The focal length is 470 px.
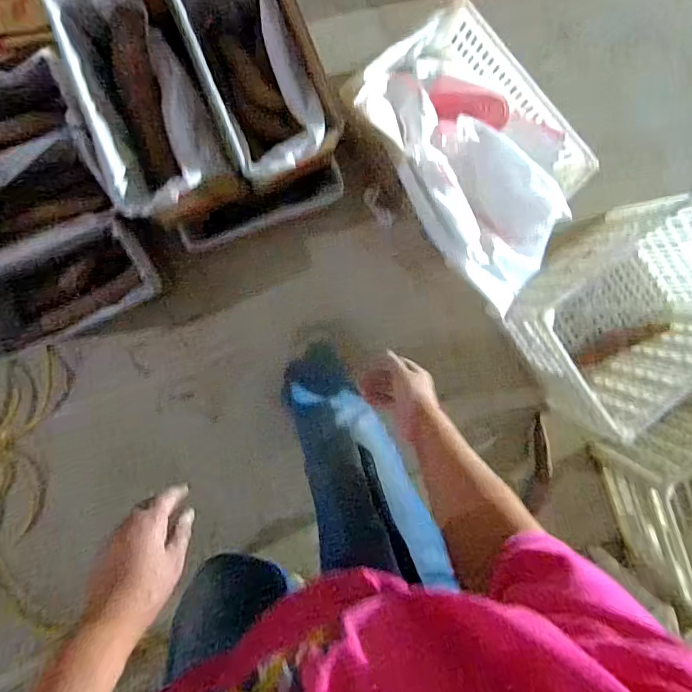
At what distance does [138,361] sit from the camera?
3.895 ft

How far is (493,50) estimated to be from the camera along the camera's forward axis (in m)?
0.906

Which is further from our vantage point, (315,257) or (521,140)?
(315,257)

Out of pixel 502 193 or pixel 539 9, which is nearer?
pixel 502 193

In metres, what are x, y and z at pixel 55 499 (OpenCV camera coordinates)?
(-0.692, 0.346, 1.246)

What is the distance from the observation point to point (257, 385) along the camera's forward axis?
1.292m

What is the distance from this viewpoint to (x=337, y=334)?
1327 mm

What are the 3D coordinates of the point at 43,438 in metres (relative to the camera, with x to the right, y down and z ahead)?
(-0.711, 0.199, 1.207)

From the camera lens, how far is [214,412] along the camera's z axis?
125.3 cm

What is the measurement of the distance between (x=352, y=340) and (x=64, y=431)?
73.5 cm

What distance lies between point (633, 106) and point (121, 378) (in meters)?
1.555

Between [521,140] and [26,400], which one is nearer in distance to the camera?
[521,140]

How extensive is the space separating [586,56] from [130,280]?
1.361 m

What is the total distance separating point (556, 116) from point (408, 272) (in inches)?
20.75

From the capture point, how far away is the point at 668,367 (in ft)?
3.546

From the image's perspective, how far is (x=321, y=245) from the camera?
121.9 cm

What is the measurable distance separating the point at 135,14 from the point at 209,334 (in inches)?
28.43

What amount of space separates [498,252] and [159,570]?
74.2cm

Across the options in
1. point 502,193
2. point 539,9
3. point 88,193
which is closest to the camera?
point 502,193

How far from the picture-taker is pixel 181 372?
3.983 ft

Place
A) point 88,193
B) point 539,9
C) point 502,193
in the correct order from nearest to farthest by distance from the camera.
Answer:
1. point 502,193
2. point 88,193
3. point 539,9

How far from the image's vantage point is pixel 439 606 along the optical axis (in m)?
0.310

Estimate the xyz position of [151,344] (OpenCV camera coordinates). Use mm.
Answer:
(-467, -21, 1178)
